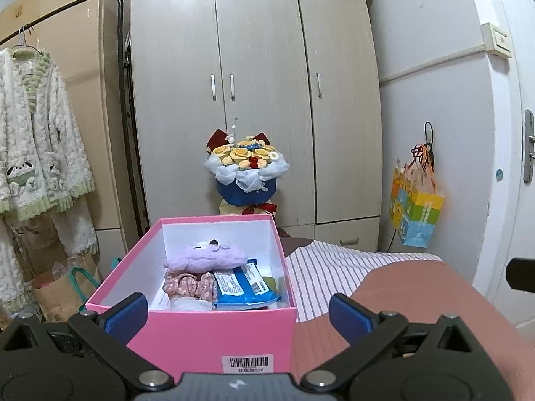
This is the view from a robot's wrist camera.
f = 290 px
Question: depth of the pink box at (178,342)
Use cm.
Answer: About 24.9 cm from the camera.

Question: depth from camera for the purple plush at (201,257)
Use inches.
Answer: About 15.1 in.

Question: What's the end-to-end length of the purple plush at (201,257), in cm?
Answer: Roughly 10.9 cm at its longest.

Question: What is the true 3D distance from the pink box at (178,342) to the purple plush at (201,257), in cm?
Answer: They're about 15.1 cm apart.

